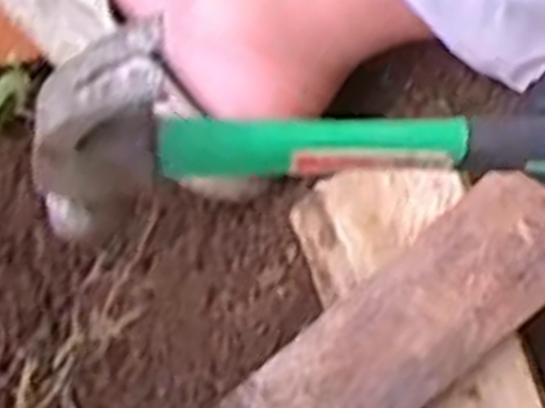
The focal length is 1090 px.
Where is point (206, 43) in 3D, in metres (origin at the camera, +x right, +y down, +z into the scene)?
(-0.031, -0.079, 0.552)

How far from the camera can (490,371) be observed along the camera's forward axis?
50.0 centimetres

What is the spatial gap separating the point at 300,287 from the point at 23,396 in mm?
211

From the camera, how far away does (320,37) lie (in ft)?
1.772

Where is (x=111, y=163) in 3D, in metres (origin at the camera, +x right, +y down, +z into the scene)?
(-0.044, -0.012, 0.326)

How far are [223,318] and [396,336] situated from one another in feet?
0.359

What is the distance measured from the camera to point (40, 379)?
2.224 ft

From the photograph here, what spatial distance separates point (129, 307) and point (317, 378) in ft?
0.567

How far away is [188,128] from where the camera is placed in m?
0.333

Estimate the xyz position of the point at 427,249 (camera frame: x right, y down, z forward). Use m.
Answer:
(0.068, 0.020, 0.483)

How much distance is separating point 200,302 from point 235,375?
1.61 inches

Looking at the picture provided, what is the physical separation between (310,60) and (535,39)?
0.123 metres

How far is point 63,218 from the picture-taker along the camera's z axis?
0.358 m

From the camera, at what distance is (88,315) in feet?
2.092

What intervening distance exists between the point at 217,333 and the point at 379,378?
10.8 cm

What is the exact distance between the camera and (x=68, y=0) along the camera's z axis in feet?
1.928

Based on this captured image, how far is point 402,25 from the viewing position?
20.66 inches

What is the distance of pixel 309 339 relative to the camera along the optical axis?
0.510m
